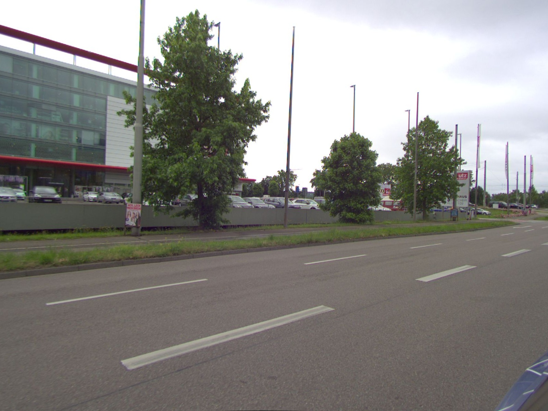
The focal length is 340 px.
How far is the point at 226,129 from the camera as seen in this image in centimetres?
1483

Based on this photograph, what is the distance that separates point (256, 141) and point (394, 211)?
2857 cm

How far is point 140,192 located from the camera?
16.3 m

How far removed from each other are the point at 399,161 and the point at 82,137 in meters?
59.1

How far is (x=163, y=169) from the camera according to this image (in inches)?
583

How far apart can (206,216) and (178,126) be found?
4413 mm

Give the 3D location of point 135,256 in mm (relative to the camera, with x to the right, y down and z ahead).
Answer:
(-3637, 1279, 8858)

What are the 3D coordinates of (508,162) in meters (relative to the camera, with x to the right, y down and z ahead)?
(35.61, -6.32, 52.69)

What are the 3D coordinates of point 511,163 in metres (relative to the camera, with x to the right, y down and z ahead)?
(36.43, -6.21, 53.33)

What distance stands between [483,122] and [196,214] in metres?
38.3

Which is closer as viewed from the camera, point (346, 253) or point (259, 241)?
point (346, 253)

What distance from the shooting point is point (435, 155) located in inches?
1243

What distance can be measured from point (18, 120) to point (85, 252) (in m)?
65.0

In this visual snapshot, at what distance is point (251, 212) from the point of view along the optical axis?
2603 cm

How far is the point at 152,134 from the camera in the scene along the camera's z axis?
52.4 ft

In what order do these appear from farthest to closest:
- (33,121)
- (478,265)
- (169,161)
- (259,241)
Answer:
(33,121)
(169,161)
(259,241)
(478,265)

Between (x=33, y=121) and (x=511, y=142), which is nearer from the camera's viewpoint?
(x=511, y=142)

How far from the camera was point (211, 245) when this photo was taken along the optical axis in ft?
35.3

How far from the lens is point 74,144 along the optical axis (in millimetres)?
63868

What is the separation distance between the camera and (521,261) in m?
9.74

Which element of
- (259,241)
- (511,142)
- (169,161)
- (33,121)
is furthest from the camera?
(33,121)

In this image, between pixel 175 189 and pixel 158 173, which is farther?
pixel 175 189

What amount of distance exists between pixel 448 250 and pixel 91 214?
56.5 ft
